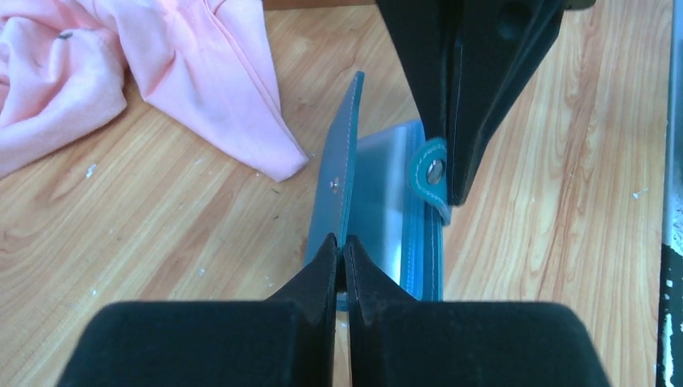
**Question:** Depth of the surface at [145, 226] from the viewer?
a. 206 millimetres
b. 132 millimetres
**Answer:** a

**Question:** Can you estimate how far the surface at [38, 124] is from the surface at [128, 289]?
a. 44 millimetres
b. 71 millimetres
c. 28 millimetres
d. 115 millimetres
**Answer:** d

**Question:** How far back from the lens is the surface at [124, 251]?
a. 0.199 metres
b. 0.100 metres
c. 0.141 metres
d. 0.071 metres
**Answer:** a

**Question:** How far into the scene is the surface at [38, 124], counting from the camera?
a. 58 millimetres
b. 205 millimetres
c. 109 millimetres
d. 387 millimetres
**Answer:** b

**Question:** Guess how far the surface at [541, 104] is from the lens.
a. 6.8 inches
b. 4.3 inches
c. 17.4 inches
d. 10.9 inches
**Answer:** d

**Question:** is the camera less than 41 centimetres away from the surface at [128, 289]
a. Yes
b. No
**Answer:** a

